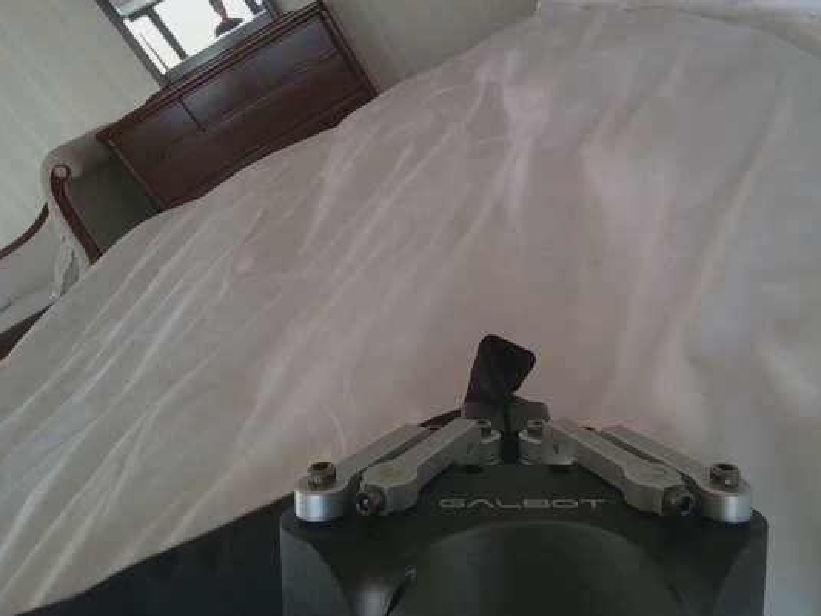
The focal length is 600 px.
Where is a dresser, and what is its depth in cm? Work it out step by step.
Pixel: (291, 80)
Edge pixels: (135, 176), (348, 46)
Size in the image = sqrt((348 - 135)^2 + (176 - 46)^2) = 250 px
Real size: about 111.8 cm
Depth = focal length * real size / size in the image = 600 * 111.8 / 250 = 268.3 cm
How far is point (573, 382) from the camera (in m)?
0.309
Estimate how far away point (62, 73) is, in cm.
287.8
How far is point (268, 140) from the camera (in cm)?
272.0
